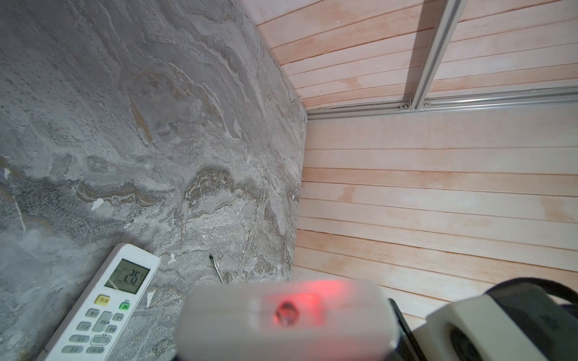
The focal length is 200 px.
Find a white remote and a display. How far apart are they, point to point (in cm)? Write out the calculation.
White remote: pixel (85, 337), depth ≈ 18.9 cm
Display: pixel (129, 275), depth ≈ 22.5 cm
Offset across the image ≈ 4.3 cm
Depth offset = 22.5 - 18.9 = 3.6 cm
Straight-line distance = √(offset across the image² + depth offset²) = √(4.3² + 3.6²) = 5.6 cm
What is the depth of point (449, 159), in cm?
66.1
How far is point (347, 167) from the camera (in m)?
0.785
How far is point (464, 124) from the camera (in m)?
0.654
